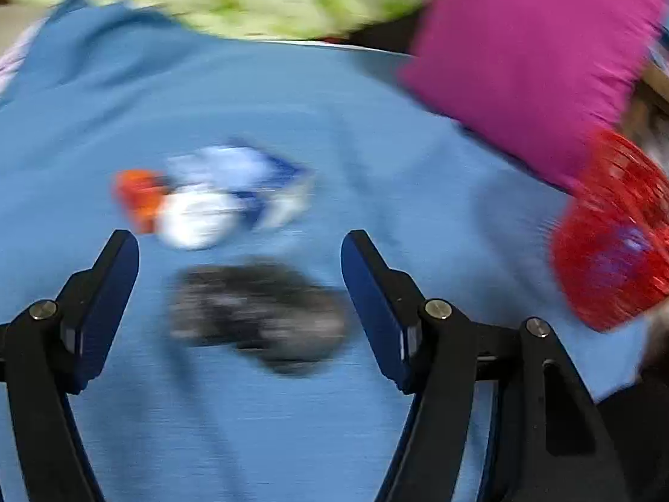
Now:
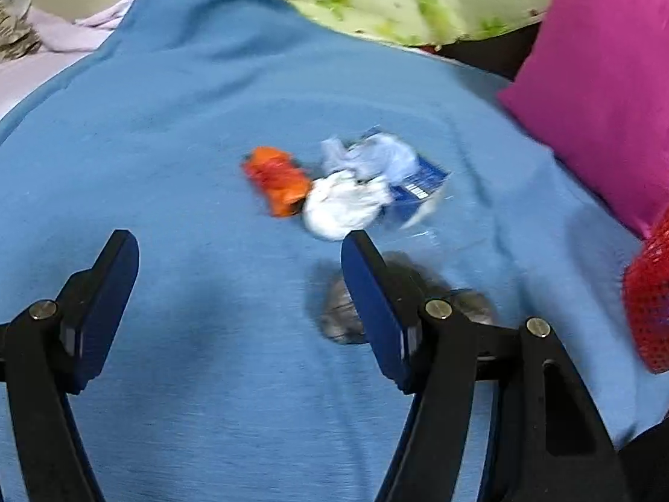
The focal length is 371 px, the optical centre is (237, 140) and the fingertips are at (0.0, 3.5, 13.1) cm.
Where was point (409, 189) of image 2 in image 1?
[259, 193]
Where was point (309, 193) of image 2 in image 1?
[170, 208]
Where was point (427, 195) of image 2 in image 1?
[278, 196]
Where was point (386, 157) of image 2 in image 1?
[233, 165]
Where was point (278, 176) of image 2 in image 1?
[143, 195]
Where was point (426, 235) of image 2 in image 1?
[287, 234]
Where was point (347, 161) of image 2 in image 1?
[203, 173]
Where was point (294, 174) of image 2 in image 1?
[156, 192]
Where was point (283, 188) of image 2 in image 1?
[148, 206]
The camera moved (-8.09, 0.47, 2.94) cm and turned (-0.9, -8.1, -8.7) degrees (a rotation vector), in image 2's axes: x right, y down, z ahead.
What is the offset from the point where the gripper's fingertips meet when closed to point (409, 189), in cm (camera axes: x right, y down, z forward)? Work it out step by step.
Same point in image 1: (259, 193)
Lens distortion: too large to triangulate
Depth ≈ 27.6 cm
Right of the camera ≈ 13.9 cm
Down from the camera ≈ 4.0 cm
From the fingertips = (right, down, depth) - fingertips = (13.9, 4.0, 27.6) - (0.0, 3.5, 13.1) = (13.9, 0.5, 14.5) cm
Is that point where the fingertips would close? no
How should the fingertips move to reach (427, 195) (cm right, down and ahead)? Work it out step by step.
Same point in image 1: (278, 196)
Lens distortion: too large to triangulate
Depth ≈ 27.1 cm
Right of the camera ≈ 15.5 cm
Down from the camera ≈ 4.5 cm
From the fingertips = (right, down, depth) - fingertips = (15.5, 4.5, 27.1) - (0.0, 3.5, 13.1) = (15.5, 1.0, 14.0) cm
Is that point where the fingertips would close? no
